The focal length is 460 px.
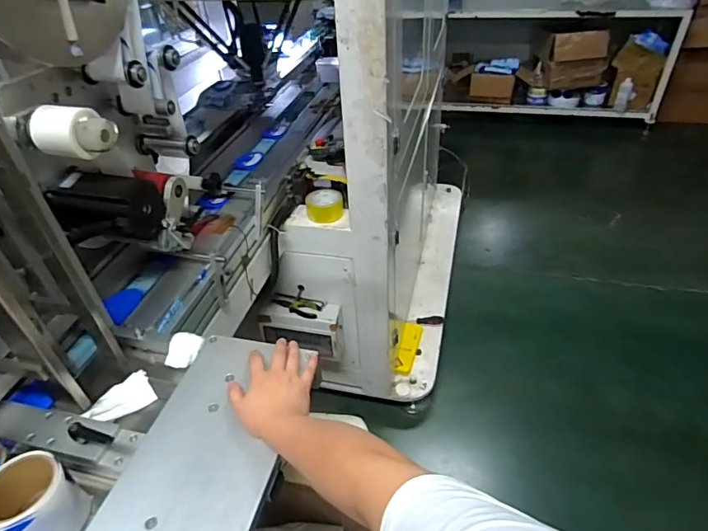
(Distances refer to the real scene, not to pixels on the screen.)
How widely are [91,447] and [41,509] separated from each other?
0.089m

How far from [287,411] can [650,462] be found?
4.383 ft

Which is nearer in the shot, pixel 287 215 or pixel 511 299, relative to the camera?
pixel 287 215

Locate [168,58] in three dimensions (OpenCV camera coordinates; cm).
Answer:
(-32.7, -36.5, 81.9)

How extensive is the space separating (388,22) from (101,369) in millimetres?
819

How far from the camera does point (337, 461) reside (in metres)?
0.410

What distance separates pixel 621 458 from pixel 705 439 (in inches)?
9.11

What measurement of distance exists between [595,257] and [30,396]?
2.082 metres

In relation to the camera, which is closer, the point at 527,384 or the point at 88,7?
the point at 88,7

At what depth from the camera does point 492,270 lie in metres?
2.109

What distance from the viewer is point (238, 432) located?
0.593 metres

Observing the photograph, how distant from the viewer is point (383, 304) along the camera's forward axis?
131.4 cm

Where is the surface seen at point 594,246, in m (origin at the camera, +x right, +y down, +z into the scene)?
(1.084, -0.083, 2.066)

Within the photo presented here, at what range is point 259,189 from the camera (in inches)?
41.87

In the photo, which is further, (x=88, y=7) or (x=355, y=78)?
(x=355, y=78)

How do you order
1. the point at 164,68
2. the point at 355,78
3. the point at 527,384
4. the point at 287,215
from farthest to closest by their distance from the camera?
the point at 527,384, the point at 287,215, the point at 355,78, the point at 164,68

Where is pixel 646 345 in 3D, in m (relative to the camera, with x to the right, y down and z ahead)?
(1.251, 0.340, 1.960)

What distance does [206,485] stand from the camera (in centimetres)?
54.2

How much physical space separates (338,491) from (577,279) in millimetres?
1922

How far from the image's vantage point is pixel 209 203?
110.1 cm

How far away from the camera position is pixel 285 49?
2104mm

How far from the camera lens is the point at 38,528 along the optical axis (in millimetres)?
509

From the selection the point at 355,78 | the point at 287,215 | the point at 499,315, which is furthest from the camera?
the point at 499,315
